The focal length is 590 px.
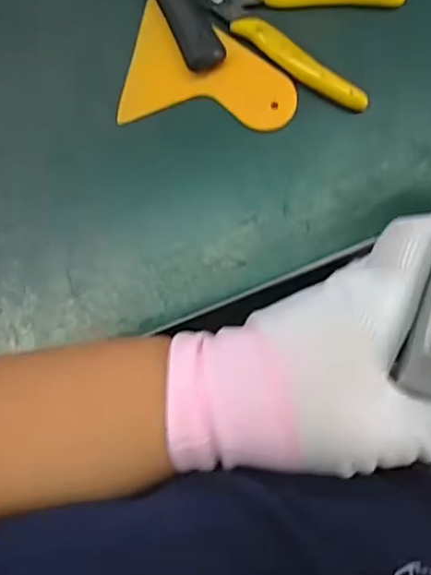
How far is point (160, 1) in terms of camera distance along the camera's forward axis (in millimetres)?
349

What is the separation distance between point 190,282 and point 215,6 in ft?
0.54

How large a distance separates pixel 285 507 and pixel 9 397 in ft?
0.39

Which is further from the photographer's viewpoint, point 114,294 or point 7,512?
point 114,294

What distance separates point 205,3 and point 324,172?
123 millimetres

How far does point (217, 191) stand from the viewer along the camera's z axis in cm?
34.9

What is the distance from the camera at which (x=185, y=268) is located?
13.53 inches

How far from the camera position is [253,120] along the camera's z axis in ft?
1.15

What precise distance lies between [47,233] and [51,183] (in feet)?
0.10

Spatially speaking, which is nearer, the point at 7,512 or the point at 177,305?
the point at 7,512

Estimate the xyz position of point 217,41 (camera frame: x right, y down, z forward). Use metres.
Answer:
(0.001, -0.143, 0.344)

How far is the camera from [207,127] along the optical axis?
351 millimetres

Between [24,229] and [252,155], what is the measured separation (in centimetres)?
13.9

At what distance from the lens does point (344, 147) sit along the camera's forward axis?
1.138 feet

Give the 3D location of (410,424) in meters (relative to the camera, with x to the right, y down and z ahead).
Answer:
(0.074, 0.052, 0.223)

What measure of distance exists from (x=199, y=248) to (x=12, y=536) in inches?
7.51

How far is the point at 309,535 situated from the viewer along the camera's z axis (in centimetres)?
19.1

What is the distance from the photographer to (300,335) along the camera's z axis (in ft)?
0.74

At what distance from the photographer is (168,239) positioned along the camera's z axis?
0.35 m

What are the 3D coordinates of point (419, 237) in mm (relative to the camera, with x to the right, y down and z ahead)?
(81, -20, 232)
